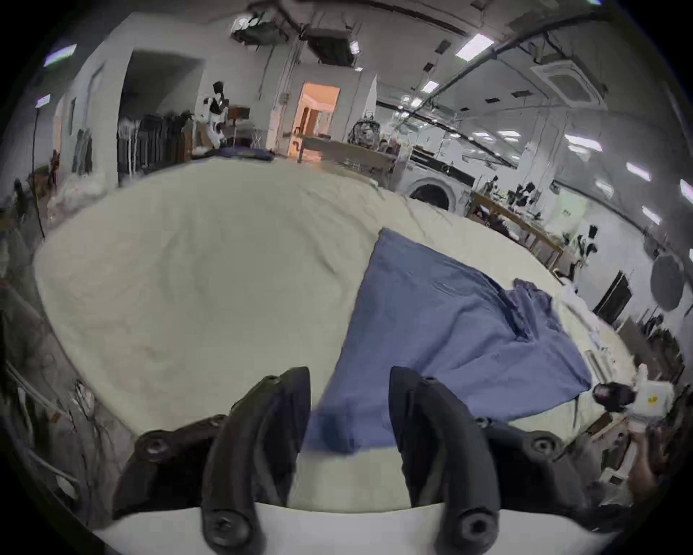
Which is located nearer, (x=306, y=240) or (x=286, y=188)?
(x=306, y=240)

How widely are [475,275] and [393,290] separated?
247mm

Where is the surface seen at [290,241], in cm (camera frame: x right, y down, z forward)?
(-9.1, -5.9, 32.2)

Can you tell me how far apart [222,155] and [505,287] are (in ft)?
3.867

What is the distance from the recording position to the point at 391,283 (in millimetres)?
307

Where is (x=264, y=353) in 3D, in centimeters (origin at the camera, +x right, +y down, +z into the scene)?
(-8.0, 7.2, 18.0)

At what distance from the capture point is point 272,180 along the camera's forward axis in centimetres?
53.9

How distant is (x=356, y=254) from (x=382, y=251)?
2.14 inches

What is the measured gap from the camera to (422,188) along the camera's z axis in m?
1.462

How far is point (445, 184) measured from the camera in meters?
1.400

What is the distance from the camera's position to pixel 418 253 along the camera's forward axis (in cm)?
40.3

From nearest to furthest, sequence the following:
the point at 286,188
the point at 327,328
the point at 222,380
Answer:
the point at 222,380
the point at 327,328
the point at 286,188

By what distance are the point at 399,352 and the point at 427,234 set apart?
0.390 m

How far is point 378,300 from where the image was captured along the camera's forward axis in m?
0.273

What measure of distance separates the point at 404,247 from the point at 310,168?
0.639 meters

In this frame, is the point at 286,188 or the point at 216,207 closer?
the point at 216,207

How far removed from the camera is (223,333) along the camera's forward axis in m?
0.181

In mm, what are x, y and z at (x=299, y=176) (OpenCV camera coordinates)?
(-160, -344, 634)

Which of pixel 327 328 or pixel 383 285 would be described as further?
pixel 383 285

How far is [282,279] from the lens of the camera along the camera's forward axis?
0.843ft

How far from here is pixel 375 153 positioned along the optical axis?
142.2 cm

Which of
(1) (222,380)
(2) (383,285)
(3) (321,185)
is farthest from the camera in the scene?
(3) (321,185)

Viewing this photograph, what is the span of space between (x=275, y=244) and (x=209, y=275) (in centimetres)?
11.3
